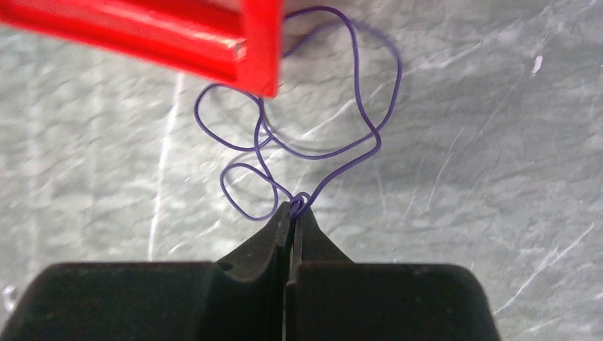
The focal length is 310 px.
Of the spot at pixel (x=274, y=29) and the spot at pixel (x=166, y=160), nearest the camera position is the spot at pixel (x=274, y=29).
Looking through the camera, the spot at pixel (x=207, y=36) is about 0.102 metres away.
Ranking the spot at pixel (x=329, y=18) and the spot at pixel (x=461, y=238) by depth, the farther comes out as the spot at pixel (x=461, y=238).
